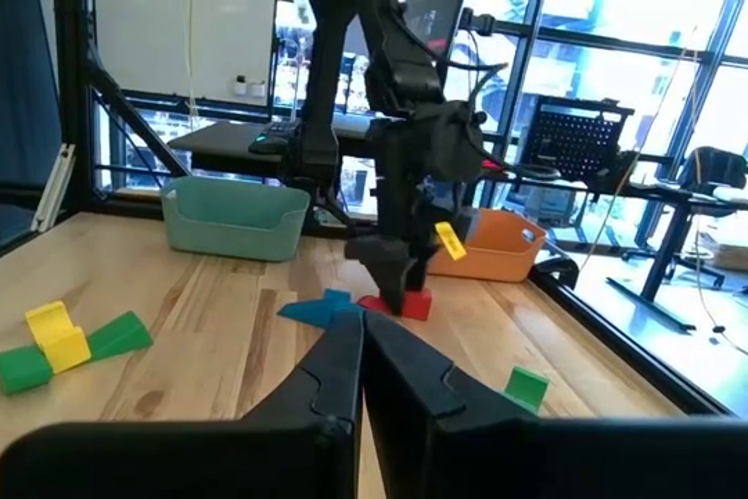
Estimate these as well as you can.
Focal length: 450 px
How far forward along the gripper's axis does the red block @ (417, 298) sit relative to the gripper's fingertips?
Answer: 37.6 centimeters
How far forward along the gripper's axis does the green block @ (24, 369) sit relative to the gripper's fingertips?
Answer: 17.8 centimeters
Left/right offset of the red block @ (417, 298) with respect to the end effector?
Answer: right by 9.8 centimeters
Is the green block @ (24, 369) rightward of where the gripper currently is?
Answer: no
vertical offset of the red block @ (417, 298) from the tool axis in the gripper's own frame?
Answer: down by 17.9 centimeters
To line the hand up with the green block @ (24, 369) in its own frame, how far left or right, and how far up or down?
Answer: left by 22.9 centimeters and down by 13.9 centimeters
